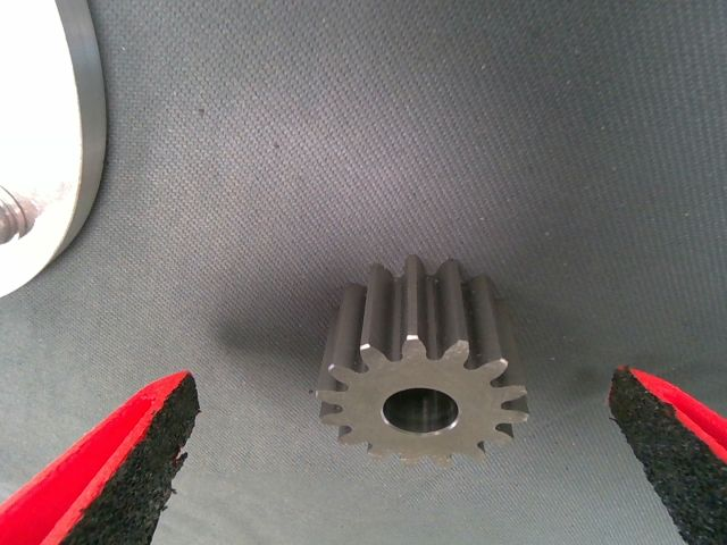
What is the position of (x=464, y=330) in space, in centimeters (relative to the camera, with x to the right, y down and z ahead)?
(1.7, 0.9, 7.7)

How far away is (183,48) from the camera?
0.074 meters

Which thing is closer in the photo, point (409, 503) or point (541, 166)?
point (541, 166)

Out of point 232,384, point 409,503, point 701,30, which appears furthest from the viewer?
point 409,503

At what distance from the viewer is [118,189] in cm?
9.0

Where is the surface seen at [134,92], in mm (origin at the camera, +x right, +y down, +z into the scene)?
(-42, -34, 79)

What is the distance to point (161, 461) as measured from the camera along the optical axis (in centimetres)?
8.0

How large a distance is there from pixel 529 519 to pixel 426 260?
12.2 centimetres

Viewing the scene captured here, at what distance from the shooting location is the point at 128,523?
70mm

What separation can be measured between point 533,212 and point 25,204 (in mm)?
101

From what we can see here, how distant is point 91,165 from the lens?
0.274ft

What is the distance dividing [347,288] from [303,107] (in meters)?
0.039

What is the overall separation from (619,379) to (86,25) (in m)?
0.120

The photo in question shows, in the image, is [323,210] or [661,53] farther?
[323,210]

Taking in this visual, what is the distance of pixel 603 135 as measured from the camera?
77 mm

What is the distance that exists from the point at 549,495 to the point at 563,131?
12.6 centimetres

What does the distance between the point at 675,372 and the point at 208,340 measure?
0.393 feet

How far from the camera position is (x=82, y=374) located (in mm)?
128

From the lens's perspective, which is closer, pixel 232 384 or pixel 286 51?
pixel 286 51

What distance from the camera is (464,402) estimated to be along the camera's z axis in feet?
0.272

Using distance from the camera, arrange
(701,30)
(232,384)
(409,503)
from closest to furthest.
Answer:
(701,30) < (232,384) < (409,503)

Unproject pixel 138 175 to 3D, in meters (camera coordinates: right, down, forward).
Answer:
(-0.046, -0.021, 0.088)

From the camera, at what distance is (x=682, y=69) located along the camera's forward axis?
0.228 feet
